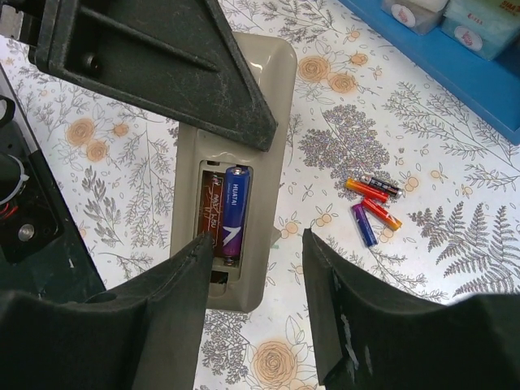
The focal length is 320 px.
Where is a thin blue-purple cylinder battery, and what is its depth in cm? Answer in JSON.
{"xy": [237, 176], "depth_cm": 13.9}
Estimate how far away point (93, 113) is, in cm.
41.3
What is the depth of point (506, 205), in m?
0.304
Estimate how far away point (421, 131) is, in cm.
34.0
